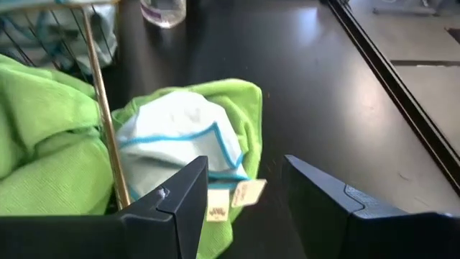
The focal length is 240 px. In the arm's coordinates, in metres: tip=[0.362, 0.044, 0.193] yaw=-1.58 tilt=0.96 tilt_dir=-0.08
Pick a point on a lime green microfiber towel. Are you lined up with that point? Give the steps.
Lime green microfiber towel: pixel (56, 173)
Where the gripper would land if it went straight down: (222, 236)
Offset right in the picture: about -0.150 m
Offset up in the picture: about 0.036 m
Picture right, in the arm's axes = (cos(yaw), sin(yaw)) = (cos(-1.58), sin(-1.58)) = (-0.009, -1.000)
Picture up, in the arm's axes = (-sin(yaw), cos(yaw)) = (1.000, -0.009)
Move = offset right * picture right + offset up * picture up = -0.150 * (-0.009, -1.000) + 0.036 * (1.000, -0.009) = (0.037, 0.150) m
New position = tip + move = (0.362, 0.044) + (0.037, 0.150) = (0.399, 0.194) m
Distance to move = sqrt(0.037^2 + 0.150^2) = 0.154 m
Lined up (within 0.02 m)? 0.154 >= 0.02, so no
